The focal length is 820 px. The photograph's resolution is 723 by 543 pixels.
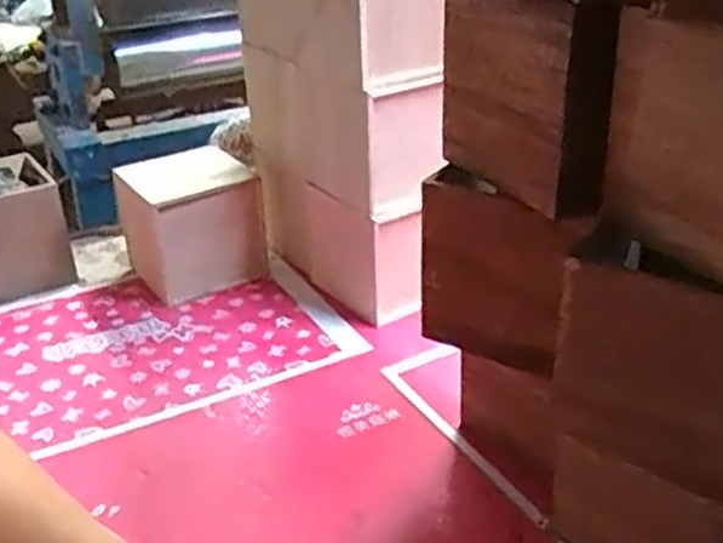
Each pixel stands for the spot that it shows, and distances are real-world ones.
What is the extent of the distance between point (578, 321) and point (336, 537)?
0.258m

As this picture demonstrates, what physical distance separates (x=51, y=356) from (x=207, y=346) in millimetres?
155

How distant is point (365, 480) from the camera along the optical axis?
652mm

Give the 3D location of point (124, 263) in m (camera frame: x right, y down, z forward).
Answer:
(-0.287, -0.010, 0.997)

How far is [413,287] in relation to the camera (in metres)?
0.843

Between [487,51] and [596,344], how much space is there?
18.3cm

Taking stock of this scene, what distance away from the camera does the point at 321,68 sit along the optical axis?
75.3cm

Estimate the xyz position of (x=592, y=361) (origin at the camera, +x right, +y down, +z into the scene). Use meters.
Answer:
(0.134, 0.052, 0.476)

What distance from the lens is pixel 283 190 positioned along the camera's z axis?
0.917m

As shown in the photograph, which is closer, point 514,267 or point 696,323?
point 696,323

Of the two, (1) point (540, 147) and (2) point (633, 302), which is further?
(1) point (540, 147)

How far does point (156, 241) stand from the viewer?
0.880 metres

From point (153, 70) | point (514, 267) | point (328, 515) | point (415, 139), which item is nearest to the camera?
point (514, 267)

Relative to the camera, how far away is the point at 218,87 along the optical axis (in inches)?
47.51

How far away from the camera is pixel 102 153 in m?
1.093

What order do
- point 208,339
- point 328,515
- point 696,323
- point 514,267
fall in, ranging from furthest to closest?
point 208,339 > point 328,515 > point 514,267 > point 696,323

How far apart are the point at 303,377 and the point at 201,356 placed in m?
0.108

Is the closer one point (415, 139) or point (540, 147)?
point (540, 147)

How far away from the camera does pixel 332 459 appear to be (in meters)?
0.682

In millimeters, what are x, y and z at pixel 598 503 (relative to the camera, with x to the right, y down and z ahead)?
(157, 154, 543)

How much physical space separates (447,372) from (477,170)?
0.913 ft

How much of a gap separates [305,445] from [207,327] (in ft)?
0.685

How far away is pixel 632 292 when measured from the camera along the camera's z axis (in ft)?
1.431
